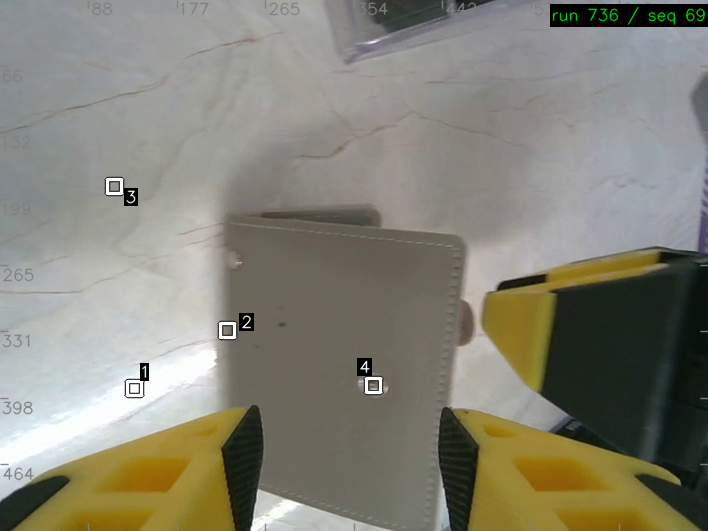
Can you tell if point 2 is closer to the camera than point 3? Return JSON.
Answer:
{"answer": false}
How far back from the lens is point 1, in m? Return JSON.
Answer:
{"answer_m": 0.154}
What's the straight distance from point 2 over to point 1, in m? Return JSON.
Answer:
{"answer_m": 0.038}
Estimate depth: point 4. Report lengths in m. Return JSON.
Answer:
{"answer_m": 0.147}
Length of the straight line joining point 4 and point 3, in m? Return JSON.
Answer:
{"answer_m": 0.108}
